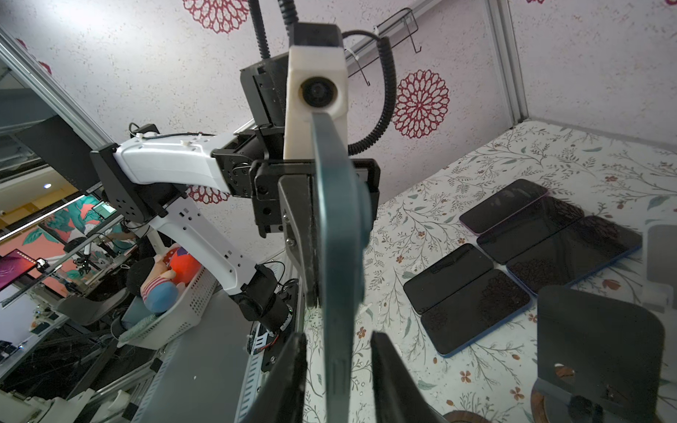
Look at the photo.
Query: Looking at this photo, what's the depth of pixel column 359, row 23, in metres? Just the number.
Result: 0.588
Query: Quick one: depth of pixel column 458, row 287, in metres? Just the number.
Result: 0.404
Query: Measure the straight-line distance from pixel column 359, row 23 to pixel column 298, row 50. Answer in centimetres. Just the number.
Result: 58.2
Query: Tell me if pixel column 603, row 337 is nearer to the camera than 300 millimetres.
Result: Yes.
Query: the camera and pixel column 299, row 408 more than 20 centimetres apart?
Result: No.
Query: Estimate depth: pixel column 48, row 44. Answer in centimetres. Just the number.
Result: 56.1
